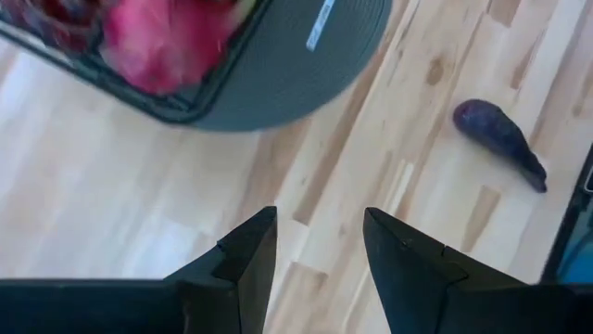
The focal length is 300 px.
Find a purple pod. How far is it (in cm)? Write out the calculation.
Location: (480, 120)
Edges: (497, 154), (518, 127)
Size in the image = sqrt((518 - 497)^2 + (154 - 127)^2) = 34 px
Real size ≈ 3.7 cm
Distance from the camera = focal length * real size / size in the image = 300 * 3.7 / 34 = 32.6 cm
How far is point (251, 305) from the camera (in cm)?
6.9
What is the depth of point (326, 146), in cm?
32.8
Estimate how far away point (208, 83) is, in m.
0.299
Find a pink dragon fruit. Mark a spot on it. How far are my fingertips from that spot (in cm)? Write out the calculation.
Where the fingertips would meet: pixel (326, 222), depth ≈ 11.0 cm
Pink dragon fruit: pixel (168, 35), depth ≈ 21.1 cm
Ahead = object depth - fingertip depth = 21.1 - 11.0 = 10.1 cm
Right of the fingertips ≈ -10.2 cm
Down from the fingertips ≈ -11.4 cm
Straight-line distance = sqrt(ahead^2 + right^2 + down^2) = sqrt(10.1^2 + (-10.2)^2 + (-11.4)^2) = 18.3 cm
